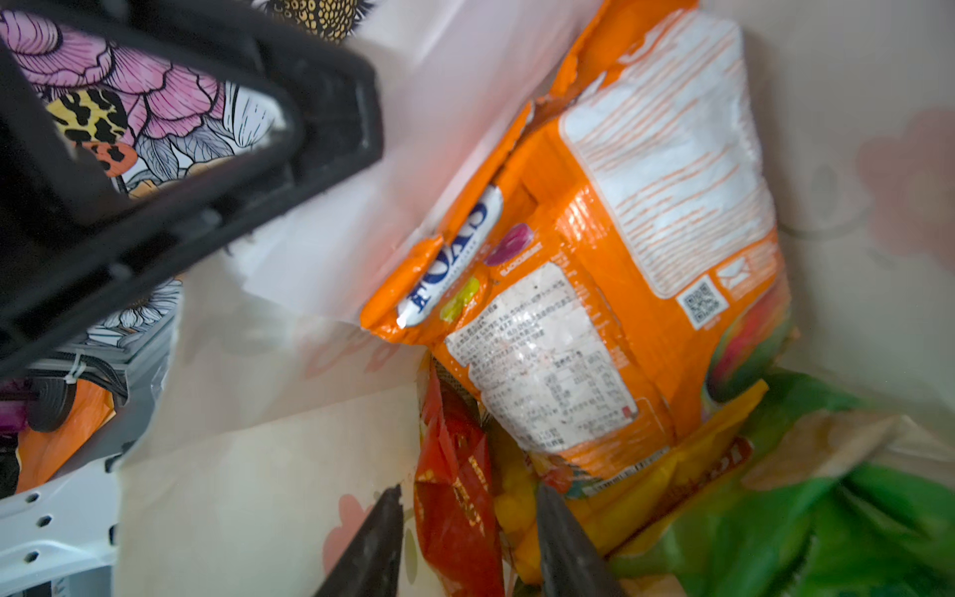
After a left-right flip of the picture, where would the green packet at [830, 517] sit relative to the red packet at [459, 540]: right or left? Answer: left
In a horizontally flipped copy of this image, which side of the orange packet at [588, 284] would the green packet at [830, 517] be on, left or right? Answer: left
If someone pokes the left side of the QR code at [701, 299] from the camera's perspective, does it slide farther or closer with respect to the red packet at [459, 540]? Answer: farther
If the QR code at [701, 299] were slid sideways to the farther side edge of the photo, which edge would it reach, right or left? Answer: left
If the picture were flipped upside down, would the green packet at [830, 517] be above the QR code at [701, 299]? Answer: yes
